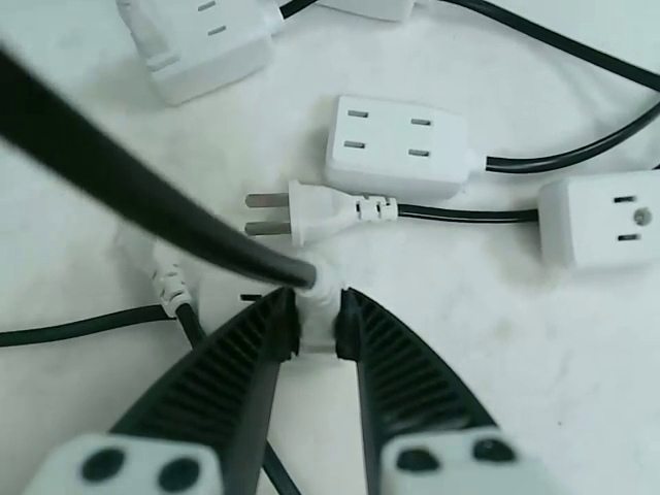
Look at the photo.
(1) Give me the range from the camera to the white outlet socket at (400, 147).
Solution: ~166 millimeters.
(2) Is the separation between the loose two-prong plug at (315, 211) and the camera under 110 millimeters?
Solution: Nope.
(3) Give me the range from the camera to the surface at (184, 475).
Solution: ~72 millimeters.
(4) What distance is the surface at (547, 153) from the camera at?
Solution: ~175 millimeters.
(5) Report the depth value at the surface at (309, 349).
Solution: ~135 millimeters.
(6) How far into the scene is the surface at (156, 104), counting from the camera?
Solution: ~191 millimeters.
